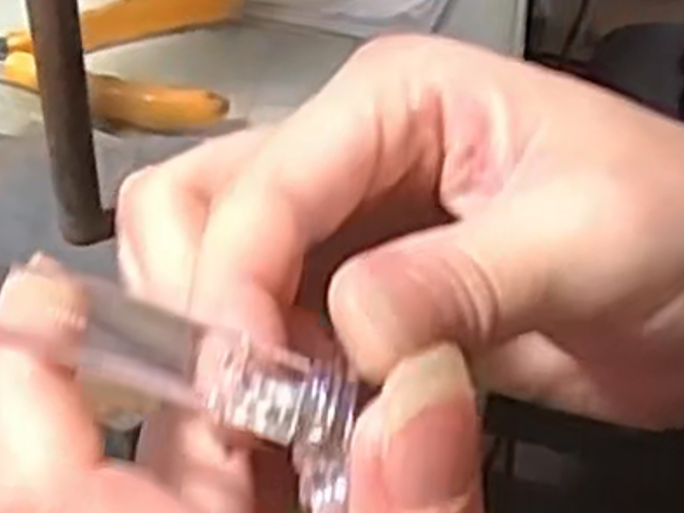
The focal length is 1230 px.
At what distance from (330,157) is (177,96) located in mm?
272

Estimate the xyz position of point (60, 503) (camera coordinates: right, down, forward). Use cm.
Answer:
(-3.7, 3.2, 16.0)

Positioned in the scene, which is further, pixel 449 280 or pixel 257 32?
pixel 257 32

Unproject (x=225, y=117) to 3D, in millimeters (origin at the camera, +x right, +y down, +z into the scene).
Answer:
(-45, -54, 476)

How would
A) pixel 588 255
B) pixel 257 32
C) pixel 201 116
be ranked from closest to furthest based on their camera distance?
pixel 588 255, pixel 201 116, pixel 257 32

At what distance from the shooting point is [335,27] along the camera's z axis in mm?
530

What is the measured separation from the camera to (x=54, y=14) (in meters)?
0.311

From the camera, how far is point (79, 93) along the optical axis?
32.8 centimetres

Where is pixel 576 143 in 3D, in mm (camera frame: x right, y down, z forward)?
(37, -18, 208)

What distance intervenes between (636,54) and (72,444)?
986mm

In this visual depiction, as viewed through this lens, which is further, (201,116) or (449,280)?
(201,116)

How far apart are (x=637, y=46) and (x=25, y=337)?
3.208 ft

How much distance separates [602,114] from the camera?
21.8 cm

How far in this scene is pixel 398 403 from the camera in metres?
0.160

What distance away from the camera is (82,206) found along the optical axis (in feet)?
1.160

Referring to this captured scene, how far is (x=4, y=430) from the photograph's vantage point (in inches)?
6.50

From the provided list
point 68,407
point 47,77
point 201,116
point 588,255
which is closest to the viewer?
point 68,407

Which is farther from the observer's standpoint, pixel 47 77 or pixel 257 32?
pixel 257 32

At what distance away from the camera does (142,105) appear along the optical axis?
465mm

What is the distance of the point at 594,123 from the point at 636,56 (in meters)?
0.909

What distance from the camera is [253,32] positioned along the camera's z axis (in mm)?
526

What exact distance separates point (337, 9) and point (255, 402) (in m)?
0.382

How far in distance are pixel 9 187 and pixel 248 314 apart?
8.76 inches
